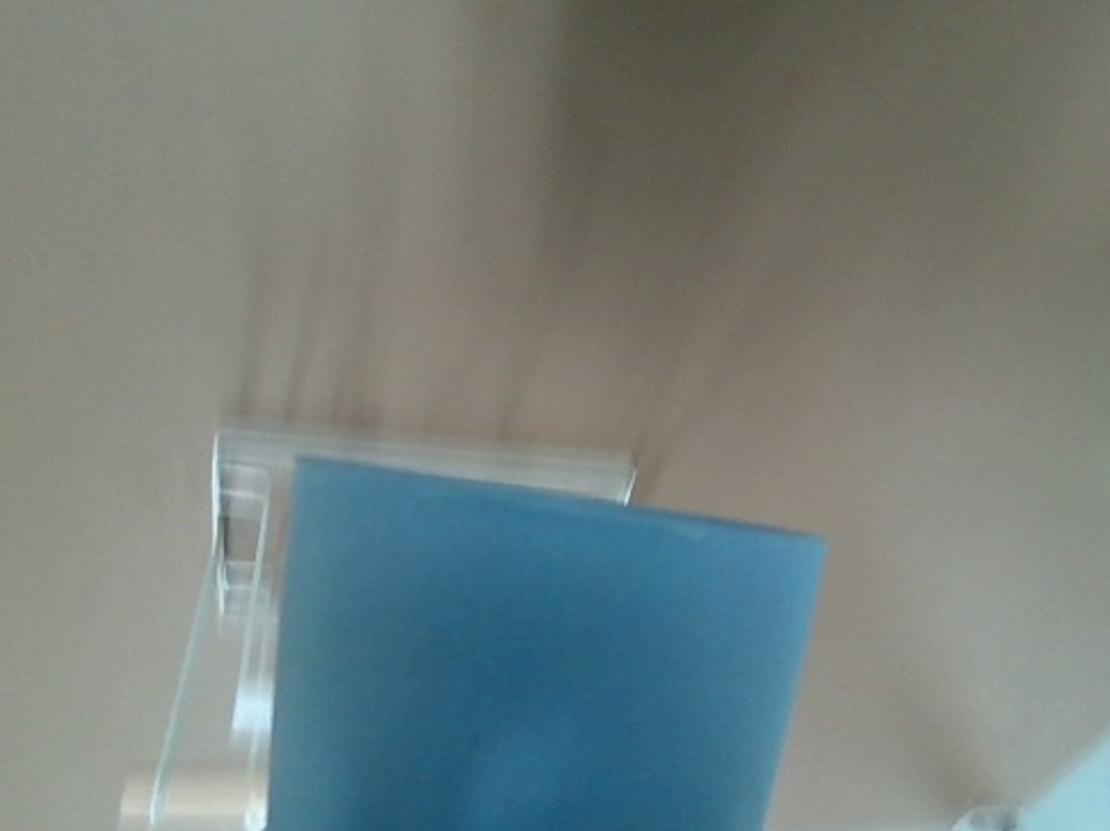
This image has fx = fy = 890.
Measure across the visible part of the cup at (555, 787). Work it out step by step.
Physical span ~ 6.4 cm
Edges: (273, 759), (766, 808)
Span in the image = sqrt((766 - 273)**2 + (808 - 759)**2) = 495 px
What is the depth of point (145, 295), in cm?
38.2
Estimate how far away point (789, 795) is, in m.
0.84
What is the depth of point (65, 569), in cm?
50.3
